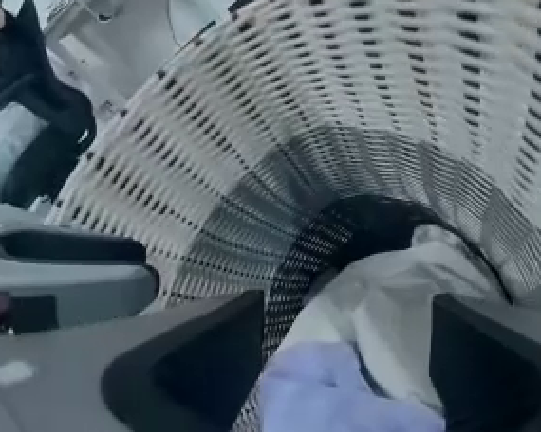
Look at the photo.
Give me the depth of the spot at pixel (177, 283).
318 millimeters.
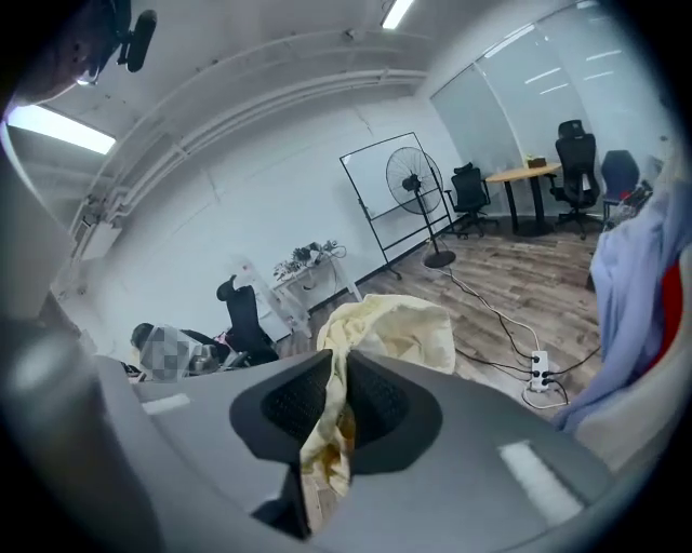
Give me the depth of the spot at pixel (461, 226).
2402 millimeters.
